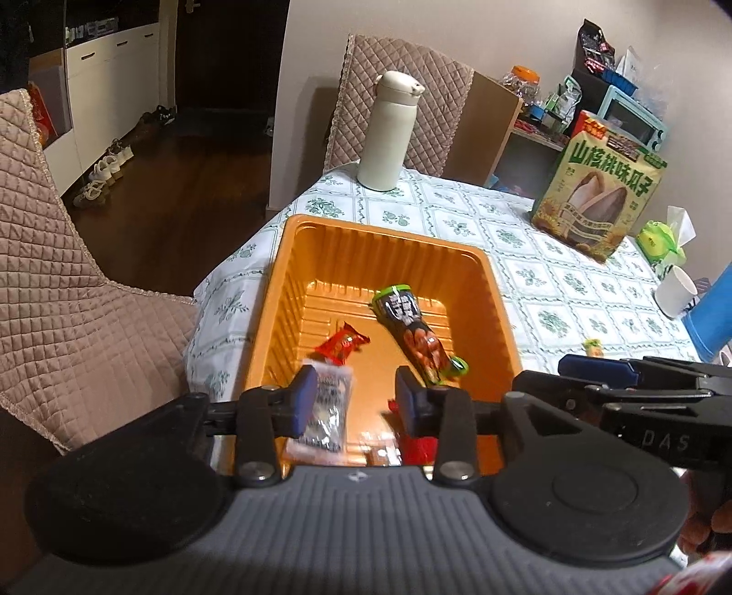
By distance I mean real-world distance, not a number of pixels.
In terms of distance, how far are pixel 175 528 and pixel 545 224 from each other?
2.154 feet

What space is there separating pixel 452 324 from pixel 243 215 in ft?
4.747

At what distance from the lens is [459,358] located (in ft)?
1.007

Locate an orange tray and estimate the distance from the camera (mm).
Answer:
[479, 305], 324 mm

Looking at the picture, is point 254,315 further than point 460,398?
Yes

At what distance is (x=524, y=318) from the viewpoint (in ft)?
1.284

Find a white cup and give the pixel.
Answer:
(677, 291)

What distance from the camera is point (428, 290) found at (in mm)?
372

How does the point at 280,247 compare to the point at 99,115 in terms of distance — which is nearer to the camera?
the point at 280,247

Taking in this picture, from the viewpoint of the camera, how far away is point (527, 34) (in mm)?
937

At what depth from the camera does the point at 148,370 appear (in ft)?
1.851

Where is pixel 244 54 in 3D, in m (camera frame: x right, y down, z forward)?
(-0.891, -1.852, 2.118)

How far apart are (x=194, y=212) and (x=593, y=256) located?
165.1 centimetres

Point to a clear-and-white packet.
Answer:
(327, 412)

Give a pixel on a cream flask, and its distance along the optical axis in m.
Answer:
(389, 133), 0.456 m

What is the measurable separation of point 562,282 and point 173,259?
1401 mm

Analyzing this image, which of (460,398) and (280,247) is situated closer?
(460,398)

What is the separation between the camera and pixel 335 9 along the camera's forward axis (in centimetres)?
90.4

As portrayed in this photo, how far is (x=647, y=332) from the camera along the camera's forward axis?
17.12 inches

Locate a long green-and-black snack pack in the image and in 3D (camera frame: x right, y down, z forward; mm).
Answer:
(410, 327), at (50, 36, 318)

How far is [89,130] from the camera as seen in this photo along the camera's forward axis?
1389 millimetres

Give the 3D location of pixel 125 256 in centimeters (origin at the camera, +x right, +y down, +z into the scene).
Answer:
(-103.7, -14.5, 126.7)

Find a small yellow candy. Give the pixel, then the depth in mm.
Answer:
[594, 347], 368 mm
